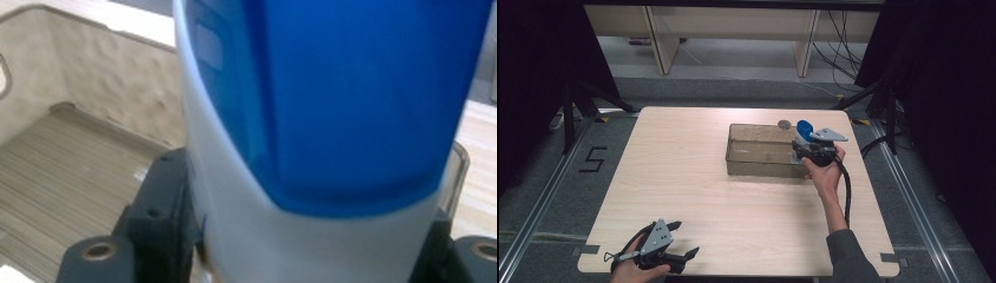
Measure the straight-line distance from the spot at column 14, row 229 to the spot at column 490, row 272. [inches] 9.1 in.
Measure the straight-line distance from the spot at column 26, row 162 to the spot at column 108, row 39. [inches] 3.8 in.
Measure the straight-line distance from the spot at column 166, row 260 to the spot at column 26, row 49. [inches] 9.6 in.
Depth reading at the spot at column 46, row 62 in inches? 11.0 in.
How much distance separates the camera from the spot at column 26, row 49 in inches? 10.3 in.
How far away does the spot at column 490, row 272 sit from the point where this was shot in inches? 2.6 in.
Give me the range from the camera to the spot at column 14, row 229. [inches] 8.8 in.
